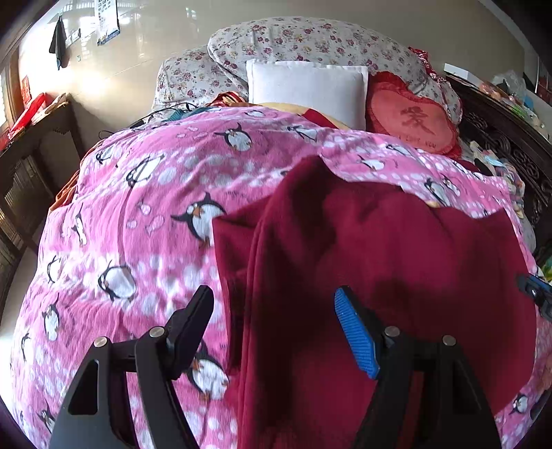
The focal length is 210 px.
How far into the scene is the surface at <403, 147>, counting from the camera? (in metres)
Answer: 0.340 m
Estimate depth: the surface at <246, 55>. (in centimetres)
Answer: 54.8 cm
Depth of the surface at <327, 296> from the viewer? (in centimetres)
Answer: 13.0 cm
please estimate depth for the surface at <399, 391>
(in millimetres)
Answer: 42 mm
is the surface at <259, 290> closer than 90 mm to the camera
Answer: no
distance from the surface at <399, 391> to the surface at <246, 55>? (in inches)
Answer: 33.3 in
